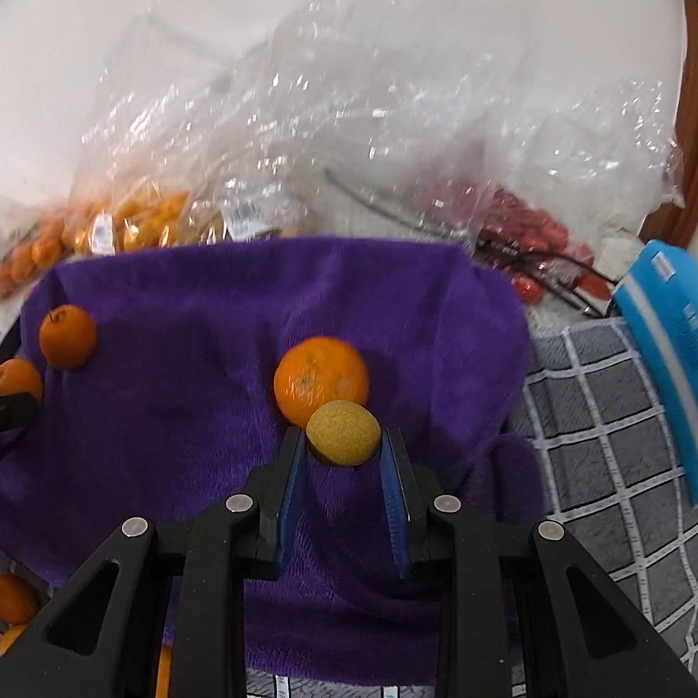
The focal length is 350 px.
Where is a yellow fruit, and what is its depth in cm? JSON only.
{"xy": [344, 432], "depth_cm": 11.2}
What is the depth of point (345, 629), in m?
0.095
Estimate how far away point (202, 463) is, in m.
0.146
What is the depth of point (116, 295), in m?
0.213
